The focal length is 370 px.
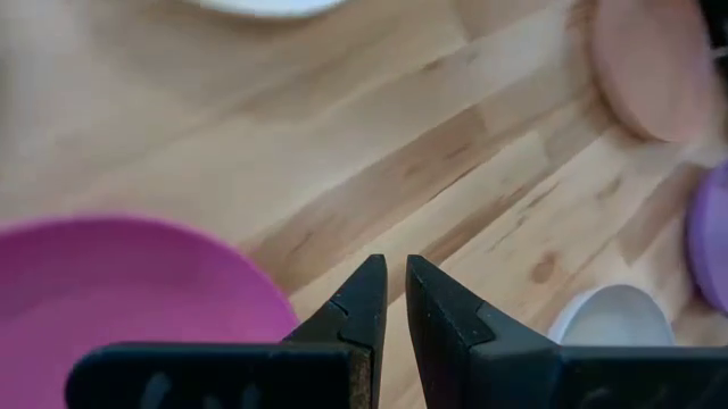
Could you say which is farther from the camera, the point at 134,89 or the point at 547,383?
the point at 134,89

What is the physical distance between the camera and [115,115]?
18.7 cm

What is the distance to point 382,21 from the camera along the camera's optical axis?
0.845ft

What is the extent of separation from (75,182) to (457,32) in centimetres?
27.0

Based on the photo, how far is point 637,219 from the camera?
1.241 ft

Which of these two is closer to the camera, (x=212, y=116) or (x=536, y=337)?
(x=536, y=337)

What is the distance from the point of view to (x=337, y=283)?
0.770 feet

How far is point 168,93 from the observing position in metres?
0.20

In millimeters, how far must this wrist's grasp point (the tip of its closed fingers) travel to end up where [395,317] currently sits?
153

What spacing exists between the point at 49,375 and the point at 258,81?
0.594 ft

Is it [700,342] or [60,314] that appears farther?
[700,342]

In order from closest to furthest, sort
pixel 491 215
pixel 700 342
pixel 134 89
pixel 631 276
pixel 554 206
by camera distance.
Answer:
1. pixel 134 89
2. pixel 491 215
3. pixel 554 206
4. pixel 631 276
5. pixel 700 342

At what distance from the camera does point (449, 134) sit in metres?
0.28

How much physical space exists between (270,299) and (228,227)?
1.86 inches

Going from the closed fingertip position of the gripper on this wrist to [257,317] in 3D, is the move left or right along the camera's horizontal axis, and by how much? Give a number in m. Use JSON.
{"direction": "left", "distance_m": 0.070}

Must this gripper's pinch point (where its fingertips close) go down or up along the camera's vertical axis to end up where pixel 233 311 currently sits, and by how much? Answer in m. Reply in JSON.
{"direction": "down", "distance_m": 0.038}

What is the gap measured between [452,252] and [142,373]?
0.26m

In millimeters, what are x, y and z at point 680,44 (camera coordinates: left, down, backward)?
(-365, -189, -423)

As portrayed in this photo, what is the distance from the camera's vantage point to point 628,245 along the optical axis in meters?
0.37

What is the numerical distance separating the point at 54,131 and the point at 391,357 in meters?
0.23

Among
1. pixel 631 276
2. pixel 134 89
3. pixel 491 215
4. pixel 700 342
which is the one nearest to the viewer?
pixel 134 89

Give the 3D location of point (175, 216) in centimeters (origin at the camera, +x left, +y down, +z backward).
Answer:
(10.3, 0.5, -19.7)

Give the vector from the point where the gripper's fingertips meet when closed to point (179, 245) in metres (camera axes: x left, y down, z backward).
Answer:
(0.103, 0.000, -0.073)

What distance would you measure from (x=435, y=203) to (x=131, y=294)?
0.638ft

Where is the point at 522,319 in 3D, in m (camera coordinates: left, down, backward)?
(-0.129, 0.092, -0.302)

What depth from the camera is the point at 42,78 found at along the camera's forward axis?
0.575ft

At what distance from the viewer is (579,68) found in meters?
0.35
